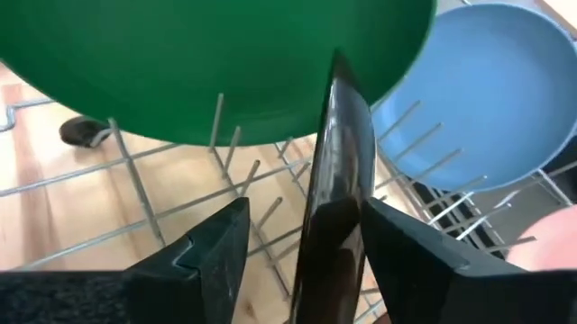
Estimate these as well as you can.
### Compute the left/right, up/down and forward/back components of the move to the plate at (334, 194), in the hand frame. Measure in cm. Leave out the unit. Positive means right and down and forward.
(0.5, -1.1, -1.0)

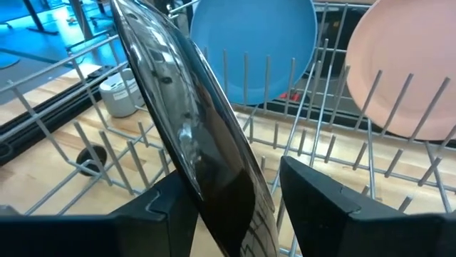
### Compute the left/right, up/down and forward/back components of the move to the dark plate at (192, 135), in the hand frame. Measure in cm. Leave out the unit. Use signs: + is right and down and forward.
(-2.2, -2.6, -2.5)

